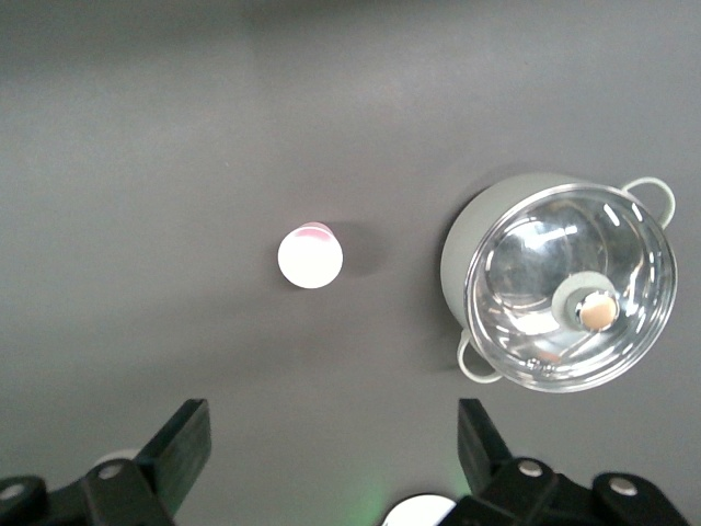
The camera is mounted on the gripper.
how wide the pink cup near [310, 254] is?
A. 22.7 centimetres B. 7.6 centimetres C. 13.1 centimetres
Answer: B
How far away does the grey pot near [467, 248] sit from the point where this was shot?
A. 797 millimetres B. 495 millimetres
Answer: B
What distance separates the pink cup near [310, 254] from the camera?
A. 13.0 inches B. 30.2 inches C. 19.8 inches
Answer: C
